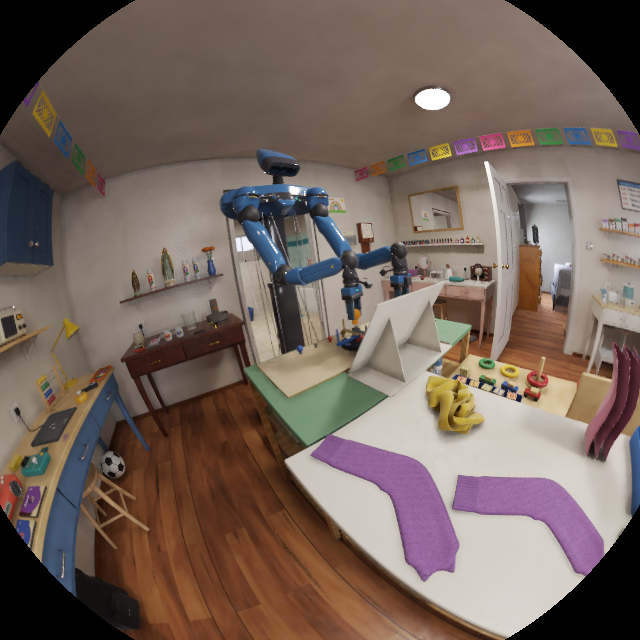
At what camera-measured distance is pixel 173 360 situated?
4.644 feet

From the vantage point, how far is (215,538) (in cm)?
66.6

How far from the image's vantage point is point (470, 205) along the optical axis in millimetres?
2152

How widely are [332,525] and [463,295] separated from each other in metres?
2.519

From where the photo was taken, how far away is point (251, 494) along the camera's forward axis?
0.988m

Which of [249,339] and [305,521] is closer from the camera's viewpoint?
[305,521]

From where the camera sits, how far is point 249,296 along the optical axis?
5.360 m

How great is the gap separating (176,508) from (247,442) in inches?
29.54

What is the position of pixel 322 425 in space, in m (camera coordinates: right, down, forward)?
(0.006, 0.267, 0.521)

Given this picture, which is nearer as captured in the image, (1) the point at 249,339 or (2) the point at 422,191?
(1) the point at 249,339

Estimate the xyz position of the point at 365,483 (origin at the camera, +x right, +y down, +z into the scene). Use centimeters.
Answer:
(8.6, 31.0, 33.7)

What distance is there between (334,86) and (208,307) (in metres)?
2.166

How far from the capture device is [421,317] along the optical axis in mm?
809

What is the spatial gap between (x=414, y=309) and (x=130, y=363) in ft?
6.033

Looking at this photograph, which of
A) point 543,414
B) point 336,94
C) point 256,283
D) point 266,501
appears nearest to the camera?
point 543,414

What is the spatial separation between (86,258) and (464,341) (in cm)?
297.8

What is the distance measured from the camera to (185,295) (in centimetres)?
183.4

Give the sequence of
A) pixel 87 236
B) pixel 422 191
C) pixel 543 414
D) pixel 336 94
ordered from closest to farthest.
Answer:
pixel 543 414 < pixel 336 94 < pixel 87 236 < pixel 422 191

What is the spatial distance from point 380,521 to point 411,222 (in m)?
3.555

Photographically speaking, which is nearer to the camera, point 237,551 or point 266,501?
point 237,551

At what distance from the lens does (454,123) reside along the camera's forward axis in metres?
1.225

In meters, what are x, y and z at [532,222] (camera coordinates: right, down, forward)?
(5.705, -2.618, 3.606)

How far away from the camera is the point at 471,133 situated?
1.320 meters
